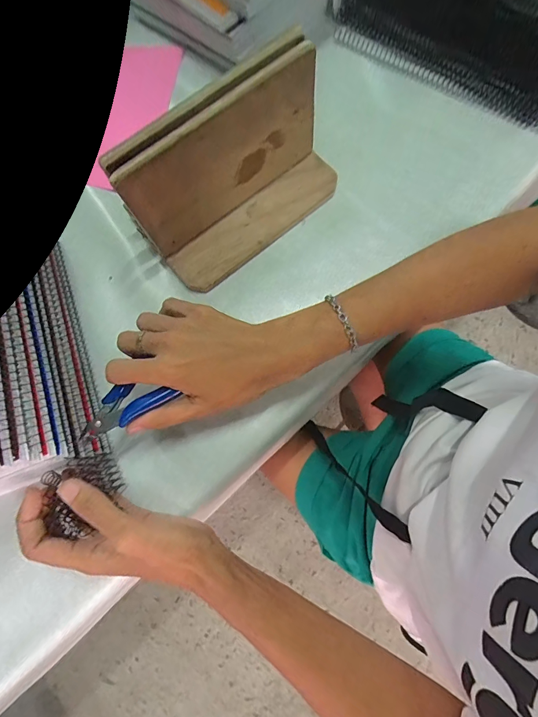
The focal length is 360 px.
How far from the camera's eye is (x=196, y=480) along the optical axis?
1.065ft

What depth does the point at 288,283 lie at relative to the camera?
36.4cm

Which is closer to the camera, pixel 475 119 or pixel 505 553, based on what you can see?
pixel 505 553

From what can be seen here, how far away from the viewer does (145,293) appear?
37.1 cm

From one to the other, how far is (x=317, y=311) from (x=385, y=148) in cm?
24.4

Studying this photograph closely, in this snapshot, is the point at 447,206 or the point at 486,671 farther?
the point at 447,206

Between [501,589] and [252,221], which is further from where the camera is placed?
[252,221]

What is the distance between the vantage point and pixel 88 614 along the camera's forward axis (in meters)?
0.310

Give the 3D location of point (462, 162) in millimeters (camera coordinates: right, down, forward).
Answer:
(203, -206, 380)

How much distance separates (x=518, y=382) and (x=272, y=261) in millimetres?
310

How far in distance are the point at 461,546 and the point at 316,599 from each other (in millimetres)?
915

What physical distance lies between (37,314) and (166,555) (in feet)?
0.712

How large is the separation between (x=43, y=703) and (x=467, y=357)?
1318 mm

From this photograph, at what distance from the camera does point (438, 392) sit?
15.64 inches

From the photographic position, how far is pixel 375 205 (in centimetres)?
38.2

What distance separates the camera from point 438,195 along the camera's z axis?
37.4cm

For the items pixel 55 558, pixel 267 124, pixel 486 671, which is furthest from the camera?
pixel 267 124

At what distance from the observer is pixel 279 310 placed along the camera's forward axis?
35.5 centimetres

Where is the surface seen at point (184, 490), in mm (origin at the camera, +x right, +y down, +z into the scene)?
(-75, 117, 322)

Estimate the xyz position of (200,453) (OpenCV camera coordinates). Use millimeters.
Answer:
(-62, 87, 329)

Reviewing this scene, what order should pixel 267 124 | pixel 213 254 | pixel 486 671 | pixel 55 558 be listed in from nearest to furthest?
pixel 486 671, pixel 55 558, pixel 267 124, pixel 213 254

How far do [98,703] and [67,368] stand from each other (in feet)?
3.635

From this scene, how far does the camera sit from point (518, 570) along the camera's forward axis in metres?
0.202
